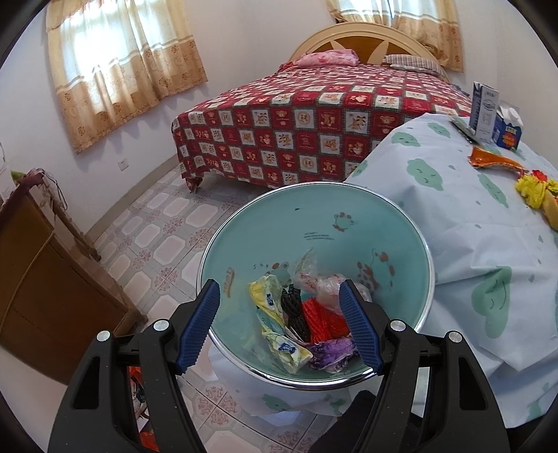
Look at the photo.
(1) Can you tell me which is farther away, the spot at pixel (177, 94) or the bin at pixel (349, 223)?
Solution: the spot at pixel (177, 94)
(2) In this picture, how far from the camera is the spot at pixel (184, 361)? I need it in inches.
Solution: ~2.4 in
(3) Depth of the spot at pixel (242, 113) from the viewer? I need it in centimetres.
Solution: ~82.7 cm
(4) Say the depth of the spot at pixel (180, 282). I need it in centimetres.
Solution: ~94.8 cm
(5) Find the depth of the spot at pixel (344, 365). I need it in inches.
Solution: ~8.9 in
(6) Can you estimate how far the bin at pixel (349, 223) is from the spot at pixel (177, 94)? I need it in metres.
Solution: ~2.265 m
